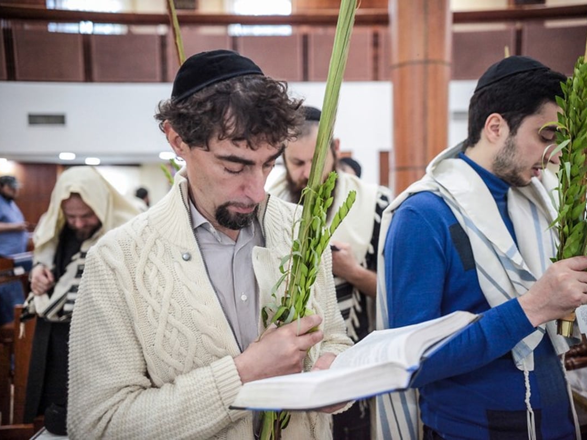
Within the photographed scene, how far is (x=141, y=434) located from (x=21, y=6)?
8.25 meters

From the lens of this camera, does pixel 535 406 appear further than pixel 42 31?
No

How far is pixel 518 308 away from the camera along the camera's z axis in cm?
106

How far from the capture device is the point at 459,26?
7.33 meters

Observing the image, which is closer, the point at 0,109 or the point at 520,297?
the point at 520,297

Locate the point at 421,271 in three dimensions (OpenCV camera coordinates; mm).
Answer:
(332, 135, 1177)

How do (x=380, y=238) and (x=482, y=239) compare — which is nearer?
(x=482, y=239)

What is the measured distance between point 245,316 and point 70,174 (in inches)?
79.7

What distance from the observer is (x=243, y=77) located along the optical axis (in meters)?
1.01

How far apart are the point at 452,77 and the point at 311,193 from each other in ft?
24.1

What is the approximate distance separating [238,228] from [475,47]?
295 inches

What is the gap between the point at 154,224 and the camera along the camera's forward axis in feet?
3.45

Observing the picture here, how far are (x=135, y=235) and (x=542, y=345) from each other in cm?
110

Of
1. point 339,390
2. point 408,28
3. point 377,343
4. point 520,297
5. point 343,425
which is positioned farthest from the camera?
point 408,28

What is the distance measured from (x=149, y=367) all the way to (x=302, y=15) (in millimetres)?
7578

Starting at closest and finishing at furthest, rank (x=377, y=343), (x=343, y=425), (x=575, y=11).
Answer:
(x=377, y=343) < (x=343, y=425) < (x=575, y=11)

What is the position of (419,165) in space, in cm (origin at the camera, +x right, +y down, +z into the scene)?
(103, -44, 368)

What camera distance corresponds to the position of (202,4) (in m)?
11.0

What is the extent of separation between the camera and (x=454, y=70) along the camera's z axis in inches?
290

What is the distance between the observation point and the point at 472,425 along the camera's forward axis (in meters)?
1.17

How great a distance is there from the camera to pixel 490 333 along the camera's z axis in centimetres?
107

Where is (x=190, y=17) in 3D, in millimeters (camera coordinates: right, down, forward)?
(-1675, -3310, 7524)

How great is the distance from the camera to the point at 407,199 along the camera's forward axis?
1.32 meters
